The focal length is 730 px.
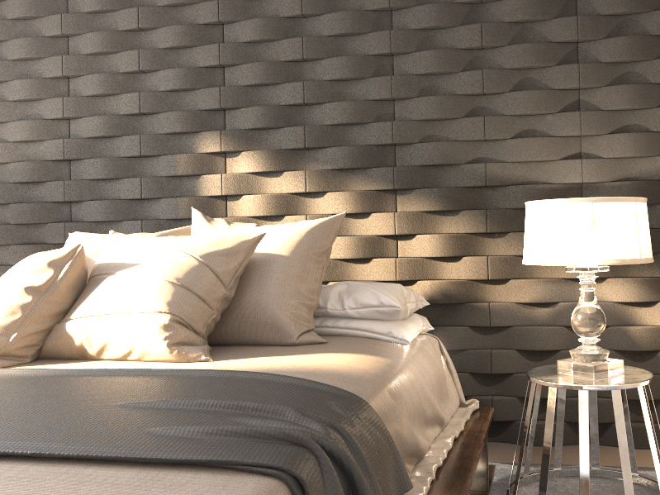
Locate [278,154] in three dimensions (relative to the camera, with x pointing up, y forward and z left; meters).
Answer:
(0.42, 3.31, 0.23)

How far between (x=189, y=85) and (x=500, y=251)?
161 centimetres

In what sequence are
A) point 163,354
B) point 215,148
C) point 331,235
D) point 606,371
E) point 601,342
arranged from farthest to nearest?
point 215,148 > point 601,342 > point 331,235 > point 606,371 > point 163,354

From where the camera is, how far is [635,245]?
92.7 inches

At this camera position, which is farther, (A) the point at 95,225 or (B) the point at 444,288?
(A) the point at 95,225

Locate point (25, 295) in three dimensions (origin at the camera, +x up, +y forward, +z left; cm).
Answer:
(-15, 241, 94)

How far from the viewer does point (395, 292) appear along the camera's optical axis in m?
2.82

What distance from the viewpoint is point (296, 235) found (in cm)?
268

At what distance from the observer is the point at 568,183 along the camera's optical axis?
2.96 m

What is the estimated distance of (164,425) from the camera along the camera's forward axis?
1.51 meters

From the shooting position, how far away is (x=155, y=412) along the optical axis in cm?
159

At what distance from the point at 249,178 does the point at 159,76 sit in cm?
66

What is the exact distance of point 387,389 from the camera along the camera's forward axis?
211cm

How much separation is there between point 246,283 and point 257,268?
0.20 ft

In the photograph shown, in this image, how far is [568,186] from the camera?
2.96m

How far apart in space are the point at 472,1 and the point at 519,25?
0.22m

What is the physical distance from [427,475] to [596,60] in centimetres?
183

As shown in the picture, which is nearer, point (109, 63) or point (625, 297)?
point (625, 297)

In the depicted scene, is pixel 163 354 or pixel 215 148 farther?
pixel 215 148

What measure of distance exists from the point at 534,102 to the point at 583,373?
116cm

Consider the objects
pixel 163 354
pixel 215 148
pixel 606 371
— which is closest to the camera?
pixel 163 354

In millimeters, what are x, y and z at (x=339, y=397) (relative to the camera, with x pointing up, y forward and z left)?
(-369, 1816, -26)

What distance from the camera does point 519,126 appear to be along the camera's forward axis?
3009 millimetres
